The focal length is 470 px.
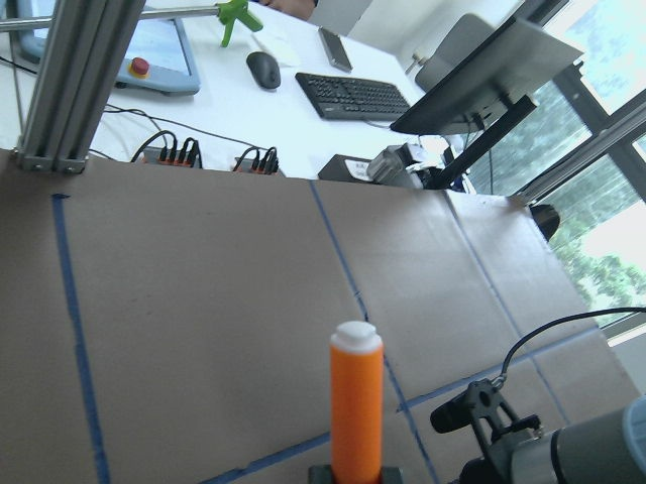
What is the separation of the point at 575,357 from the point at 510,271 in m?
0.23

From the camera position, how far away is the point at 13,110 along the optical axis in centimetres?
66.9

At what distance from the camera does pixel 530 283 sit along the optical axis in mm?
1109

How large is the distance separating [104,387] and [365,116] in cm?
101.4

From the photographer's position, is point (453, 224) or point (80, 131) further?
point (453, 224)

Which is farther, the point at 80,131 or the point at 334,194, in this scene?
the point at 334,194

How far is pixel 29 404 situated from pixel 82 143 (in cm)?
27.5

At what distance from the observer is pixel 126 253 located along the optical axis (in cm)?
53.9

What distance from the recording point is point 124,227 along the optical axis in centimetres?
55.5

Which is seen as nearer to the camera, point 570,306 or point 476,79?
point 476,79

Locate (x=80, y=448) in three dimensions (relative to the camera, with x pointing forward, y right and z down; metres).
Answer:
(0.410, -0.213, 0.179)

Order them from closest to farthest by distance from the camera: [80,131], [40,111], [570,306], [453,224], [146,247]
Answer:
[40,111]
[80,131]
[146,247]
[453,224]
[570,306]

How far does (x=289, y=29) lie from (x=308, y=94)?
0.27 meters

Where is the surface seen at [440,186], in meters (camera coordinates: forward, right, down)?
(1.252, 0.312, -0.157)

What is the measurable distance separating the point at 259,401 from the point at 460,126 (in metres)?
0.91

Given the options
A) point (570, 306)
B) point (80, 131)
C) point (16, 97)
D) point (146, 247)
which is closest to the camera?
point (80, 131)

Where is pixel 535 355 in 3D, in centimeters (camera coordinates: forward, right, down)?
(94.6, 42.7, 22.4)

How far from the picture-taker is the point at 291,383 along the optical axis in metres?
0.57

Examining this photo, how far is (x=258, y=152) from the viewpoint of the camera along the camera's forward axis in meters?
0.84

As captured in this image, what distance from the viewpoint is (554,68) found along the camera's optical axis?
1150 millimetres

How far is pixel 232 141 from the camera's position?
3.000ft

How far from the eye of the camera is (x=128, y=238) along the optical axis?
55.1 centimetres

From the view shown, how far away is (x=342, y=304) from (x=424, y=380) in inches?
6.78
